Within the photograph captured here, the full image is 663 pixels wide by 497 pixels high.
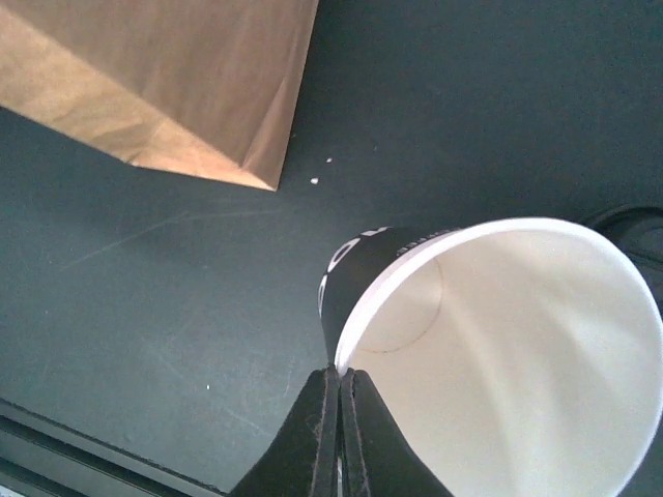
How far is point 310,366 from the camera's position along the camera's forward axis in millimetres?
273

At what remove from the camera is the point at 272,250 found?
0.929 feet

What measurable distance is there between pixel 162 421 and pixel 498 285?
256 millimetres

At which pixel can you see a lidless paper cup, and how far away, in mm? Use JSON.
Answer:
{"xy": [497, 351], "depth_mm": 147}

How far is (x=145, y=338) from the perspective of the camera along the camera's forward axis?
296mm

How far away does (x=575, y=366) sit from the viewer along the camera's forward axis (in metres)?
0.119

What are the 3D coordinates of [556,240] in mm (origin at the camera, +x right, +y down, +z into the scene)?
(59, -2, 103)

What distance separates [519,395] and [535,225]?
0.067m

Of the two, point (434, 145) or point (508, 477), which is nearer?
point (508, 477)

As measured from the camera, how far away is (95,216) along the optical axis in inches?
12.23

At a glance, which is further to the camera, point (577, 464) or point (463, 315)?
point (463, 315)

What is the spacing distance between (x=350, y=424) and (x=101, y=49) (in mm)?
122

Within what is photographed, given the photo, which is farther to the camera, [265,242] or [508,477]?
[265,242]

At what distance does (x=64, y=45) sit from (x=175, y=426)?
258 millimetres

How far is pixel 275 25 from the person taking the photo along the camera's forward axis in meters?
0.204

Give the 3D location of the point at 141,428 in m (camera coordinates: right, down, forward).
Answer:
(-0.135, 0.130, 0.292)

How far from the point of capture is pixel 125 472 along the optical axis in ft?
0.955

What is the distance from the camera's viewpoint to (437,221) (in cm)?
26.3
